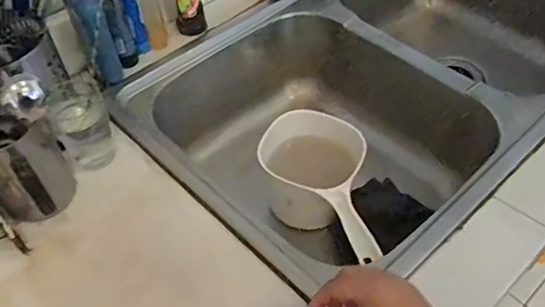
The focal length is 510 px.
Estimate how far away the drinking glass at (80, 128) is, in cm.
60.7
